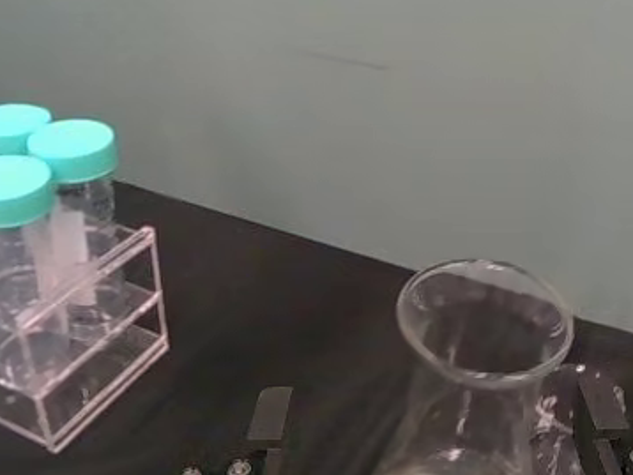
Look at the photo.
how far away is the spot at [310, 431] from the camera in this shot
A rough figure will do.
335 mm.
Judge whether the spot at [299, 414] lies more than 160 mm away from the camera. Return a boolean.
True
If I'm looking through this camera, how far away is the spot at [327, 50]? A rough figure will do.
788 mm.
